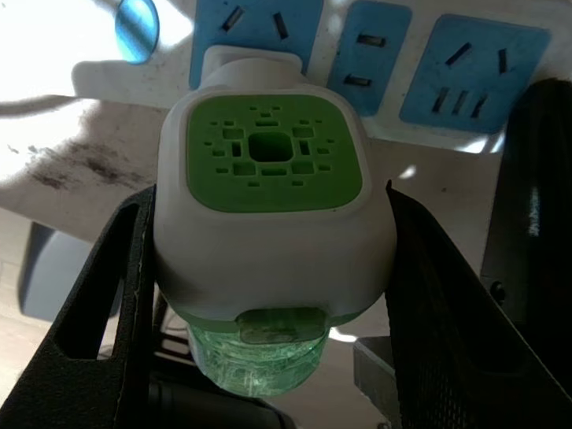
[INFO] viewer distance to the surface at 481,68: 14.7cm
[INFO] the surface at 427,124 farther than the surface at 342,216 by: 7.2cm
[INFO] the surface at 60,361 depth value: 6.8cm
[INFO] estimated depth of the surface at 441,89: 15.0cm
